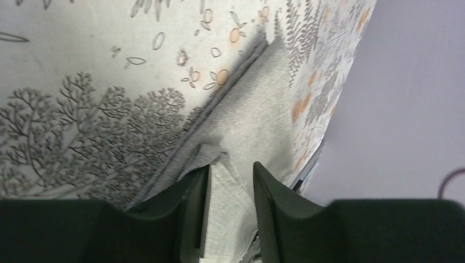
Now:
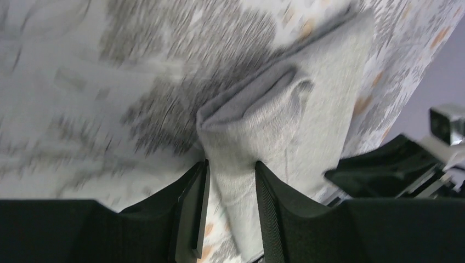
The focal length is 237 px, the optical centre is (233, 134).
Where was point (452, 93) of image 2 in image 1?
[381, 66]
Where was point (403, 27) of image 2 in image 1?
[326, 27]
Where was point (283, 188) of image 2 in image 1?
on the gripper
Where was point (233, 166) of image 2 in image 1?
hidden
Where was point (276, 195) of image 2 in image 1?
on the gripper
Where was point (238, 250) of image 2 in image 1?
out of view
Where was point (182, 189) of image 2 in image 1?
on the gripper
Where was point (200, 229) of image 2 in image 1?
on the gripper
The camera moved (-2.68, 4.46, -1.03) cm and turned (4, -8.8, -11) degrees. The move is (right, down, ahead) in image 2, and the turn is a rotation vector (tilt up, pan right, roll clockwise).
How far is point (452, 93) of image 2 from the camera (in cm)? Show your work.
Match in image 1: (381, 66)
Lens distortion: small
Corrected for the turn = (381, 66) rotated by (-4, 8.8, 11) degrees = (445, 112)
Disparity in y = 112 - 93 = 19 px
Pixels from centre = 112 - 134 = -22 px
Depth = (focal length * move down - pixels from centre * move ahead) / disparity = (237 * 4.46 - (-22) * (-1.03)) / 19 = (1057.02 - 22.66) / 19 = 1034.36 / 19 = 54.4 cm
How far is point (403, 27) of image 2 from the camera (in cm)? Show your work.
Match in image 1: (326, 27)
Lens distortion: small
Corrected for the turn = (326, 27) rotated by (-4, 8.8, 11) degrees = (386, 63)
Disparity in y = 63 - 27 = 36 px
Pixels from centre = 63 - 134 = -71 px
Depth = (focal length * move down - pixels from centre * move ahead) / disparity = (237 * 4.46 - (-71) * (-1.03)) / 36 = (1057.02 - 73.13) / 36 = 983.89 / 36 = 27.3 cm
